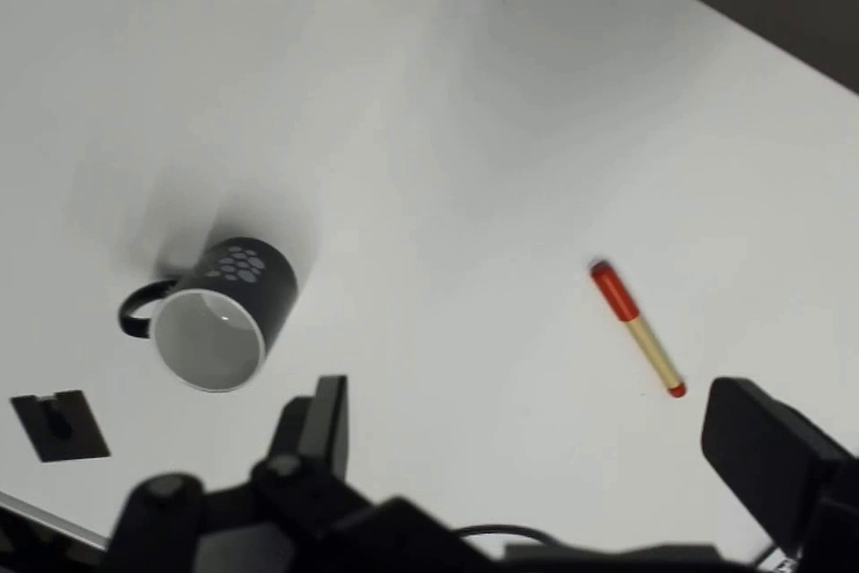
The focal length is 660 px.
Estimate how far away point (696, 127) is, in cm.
44.4
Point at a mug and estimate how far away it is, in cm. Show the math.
Position in the image: (211, 326)
Edge pixels: (166, 365), (269, 243)
Size in the image = √((269 - 166)² + (365 - 243)²) = 160 px
Actual size ≈ 11.9 cm
Depth = focal length × actual size / size in the image = 660 × 11.9 / 160 = 49.1 cm
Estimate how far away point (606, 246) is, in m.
0.49
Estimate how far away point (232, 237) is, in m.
0.52
